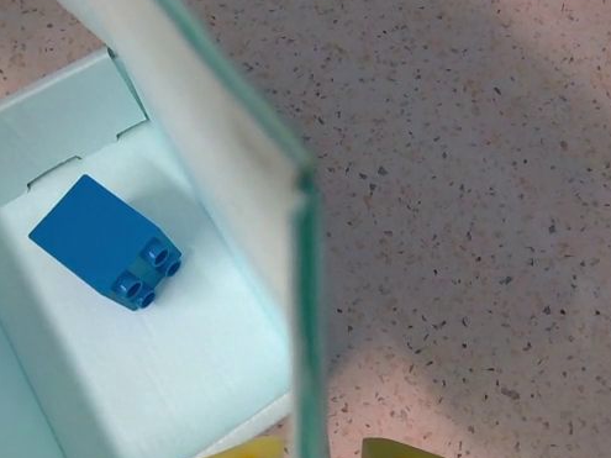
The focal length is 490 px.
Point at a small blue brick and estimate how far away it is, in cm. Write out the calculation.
Position in the image: (93, 232)
Opposite edges: (57, 203), (158, 284)
Size in the image = sqrt((158 - 57)^2 + (284 - 203)^2) = 129 px
Real size ≈ 4.8 cm
Distance from the camera = focal length * real size / size in the image = 490 * 4.8 / 129 = 18.2 cm
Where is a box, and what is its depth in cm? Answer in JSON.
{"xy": [82, 394], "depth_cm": 19.5}
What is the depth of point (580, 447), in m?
0.187
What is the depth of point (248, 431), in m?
0.186
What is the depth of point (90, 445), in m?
0.190
